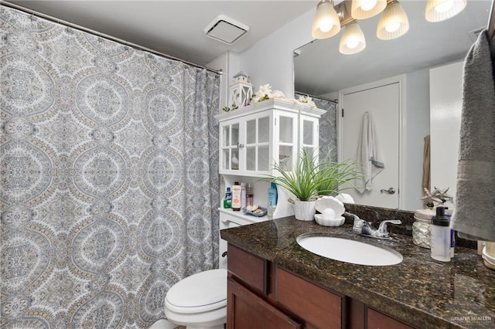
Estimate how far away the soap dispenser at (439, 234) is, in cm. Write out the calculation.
Edges: (439, 205), (440, 261)
Actual size ~ 17.7 cm
Size in pixels = sqrt((440 - 439)**2 + (261 - 205)**2) = 56 px
Focal length ~ 230 px
Depth = focal length * actual size / size in pixels = 230 * 17.7 / 56 = 72.7 cm
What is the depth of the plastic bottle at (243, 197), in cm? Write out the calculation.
Edges: (243, 182), (243, 208)
Actual size ~ 19.9 cm
Size in pixels = 208 - 182 = 26 px
Depth = focal length * actual size / size in pixels = 230 * 19.9 / 26 = 176.0 cm
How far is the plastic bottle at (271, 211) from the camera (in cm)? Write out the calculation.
Edges: (271, 202), (268, 218)
Actual size ~ 10.5 cm
Size in pixels = sqrt((271 - 268)**2 + (218 - 202)**2) = 16 px
Depth = focal length * actual size / size in pixels = 230 * 10.5 / 16 = 150.9 cm
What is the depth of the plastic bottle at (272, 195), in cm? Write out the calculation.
Edges: (272, 181), (273, 206)
Actual size ~ 15.2 cm
Size in pixels = sqrt((273 - 272)**2 + (206 - 181)**2) = 25 px
Depth = focal length * actual size / size in pixels = 230 * 15.2 / 25 = 139.8 cm
